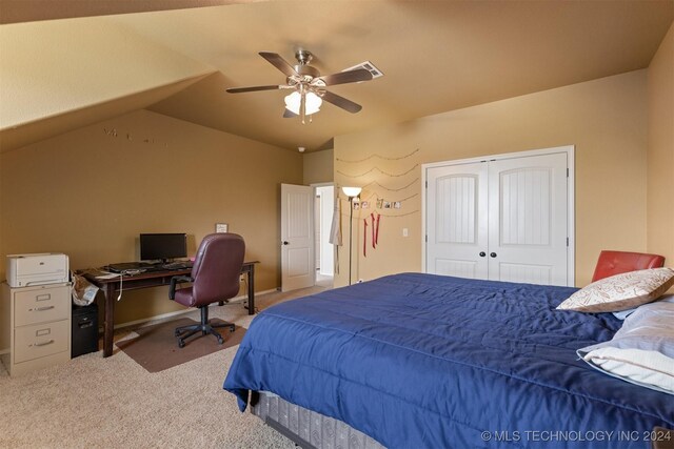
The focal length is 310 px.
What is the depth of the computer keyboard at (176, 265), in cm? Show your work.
Edge pixels: (163, 267), (192, 263)
Real size ≈ 34.3 cm
Size in the image = √((192 − 163)² + (267 − 263)²) = 29 px
Depth = focal length × real size ÷ size in the image = 310 × 34.3 ÷ 29 = 366.7 cm
